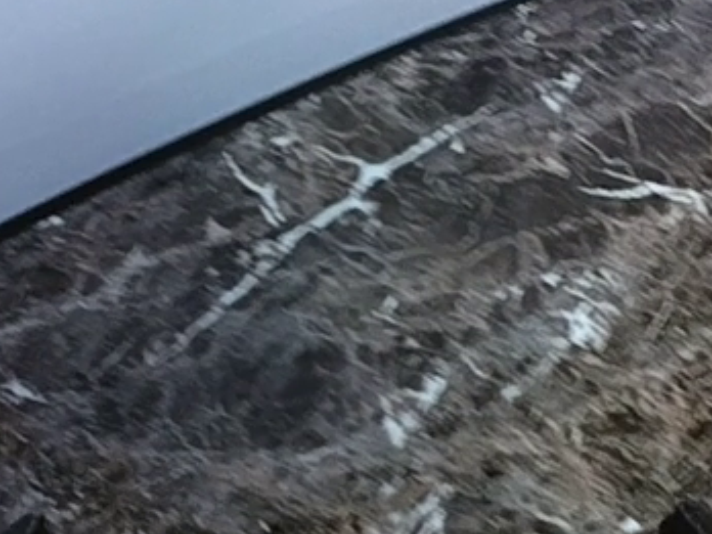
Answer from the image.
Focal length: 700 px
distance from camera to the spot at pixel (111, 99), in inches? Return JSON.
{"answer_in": 17.3}
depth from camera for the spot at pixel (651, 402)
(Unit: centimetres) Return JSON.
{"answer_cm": 34.3}
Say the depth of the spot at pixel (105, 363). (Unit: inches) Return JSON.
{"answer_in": 15.1}
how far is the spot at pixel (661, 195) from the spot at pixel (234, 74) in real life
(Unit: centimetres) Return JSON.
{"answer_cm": 30.0}
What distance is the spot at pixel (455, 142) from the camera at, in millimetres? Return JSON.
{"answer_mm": 448}
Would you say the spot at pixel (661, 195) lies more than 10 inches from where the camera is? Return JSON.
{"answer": true}
